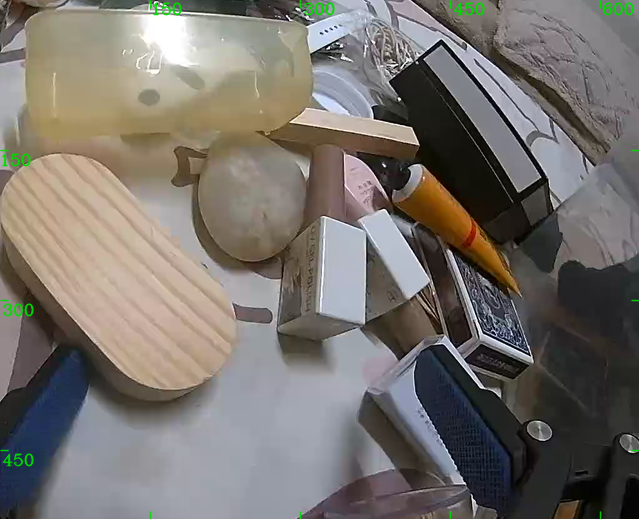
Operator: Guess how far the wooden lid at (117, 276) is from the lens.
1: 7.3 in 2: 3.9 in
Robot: 2: 3.9 in
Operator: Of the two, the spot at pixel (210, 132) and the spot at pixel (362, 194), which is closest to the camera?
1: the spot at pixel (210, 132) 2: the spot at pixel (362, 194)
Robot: 1: the spot at pixel (210, 132)
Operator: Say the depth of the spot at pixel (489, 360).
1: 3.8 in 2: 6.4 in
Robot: 2: 6.4 in
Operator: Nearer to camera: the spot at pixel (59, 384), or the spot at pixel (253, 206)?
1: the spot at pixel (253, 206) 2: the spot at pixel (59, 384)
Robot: 2: the spot at pixel (59, 384)
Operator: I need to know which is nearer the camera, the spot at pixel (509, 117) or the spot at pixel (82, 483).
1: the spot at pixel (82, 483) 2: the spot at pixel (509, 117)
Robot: 1: the spot at pixel (82, 483)
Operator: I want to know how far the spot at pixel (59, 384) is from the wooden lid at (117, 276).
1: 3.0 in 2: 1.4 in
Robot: 2: 1.4 in
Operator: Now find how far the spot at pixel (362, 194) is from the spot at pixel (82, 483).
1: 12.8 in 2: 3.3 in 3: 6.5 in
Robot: 3: 6.5 in
